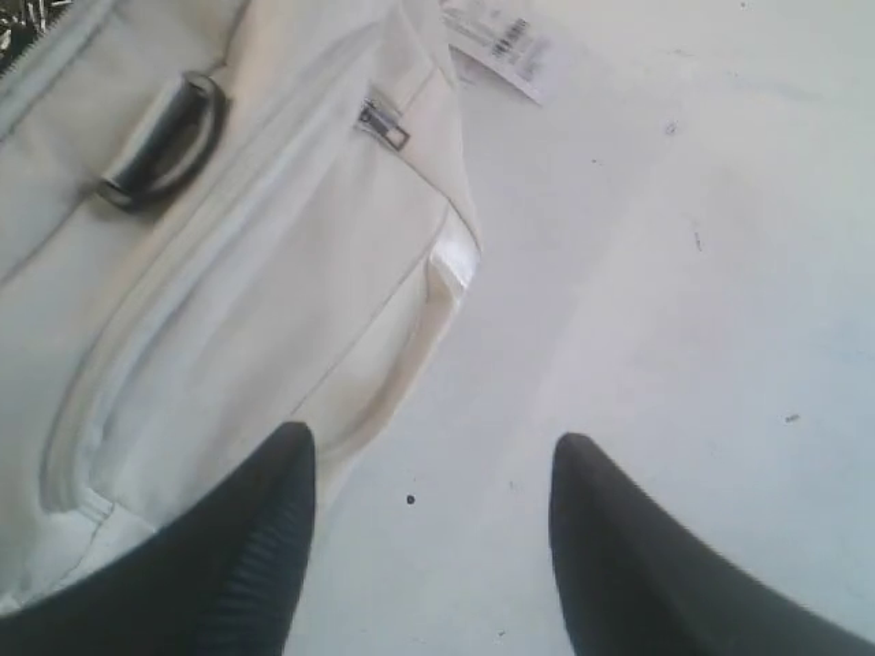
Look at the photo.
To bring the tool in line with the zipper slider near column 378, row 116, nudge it left.
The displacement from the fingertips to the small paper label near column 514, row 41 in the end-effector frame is 53 mm right, 75 mm up and 344 mm forward.
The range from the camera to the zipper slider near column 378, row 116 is 337 mm.
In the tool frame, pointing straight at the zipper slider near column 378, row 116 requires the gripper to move up.
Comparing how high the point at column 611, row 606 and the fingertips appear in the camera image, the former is lower.
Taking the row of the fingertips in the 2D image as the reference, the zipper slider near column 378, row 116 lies above it.
